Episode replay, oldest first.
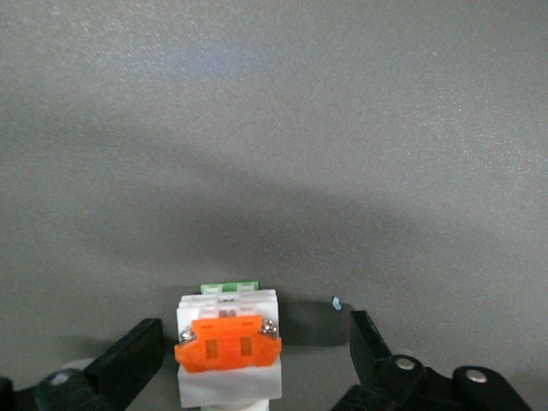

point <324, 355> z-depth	157 millimeters.
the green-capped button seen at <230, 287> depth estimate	143 millimeters.
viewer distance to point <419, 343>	162 millimeters.
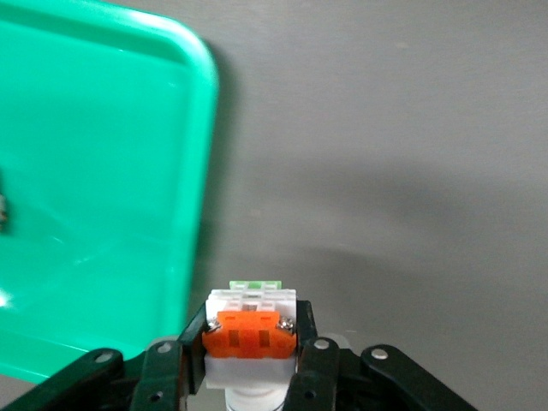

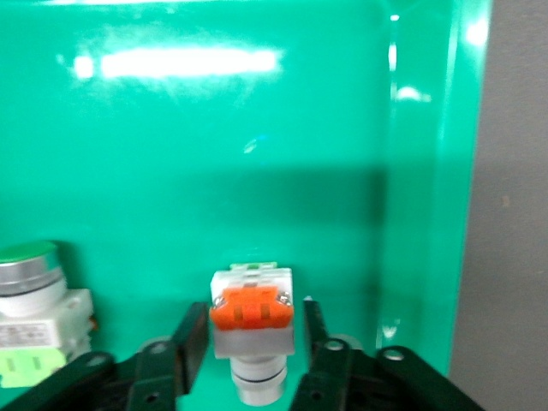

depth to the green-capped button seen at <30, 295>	150 millimeters.
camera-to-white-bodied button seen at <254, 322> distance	145 millimeters.
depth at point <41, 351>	152 millimeters.
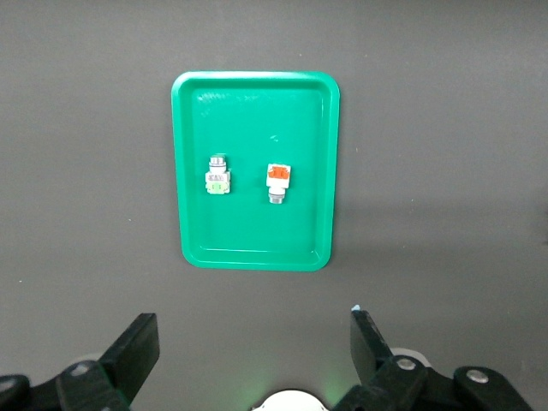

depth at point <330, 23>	508 millimeters.
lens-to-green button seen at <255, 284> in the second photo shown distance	158 millimeters.
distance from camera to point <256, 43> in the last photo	522 millimeters.
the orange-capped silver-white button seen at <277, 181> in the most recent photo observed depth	563 millimeters.
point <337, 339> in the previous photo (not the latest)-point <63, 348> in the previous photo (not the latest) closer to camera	Point <337, 339> in the previous photo (not the latest).
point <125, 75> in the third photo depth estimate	148 millimeters.
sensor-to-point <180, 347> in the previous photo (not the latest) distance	122 millimeters.
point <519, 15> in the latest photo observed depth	490 millimeters.
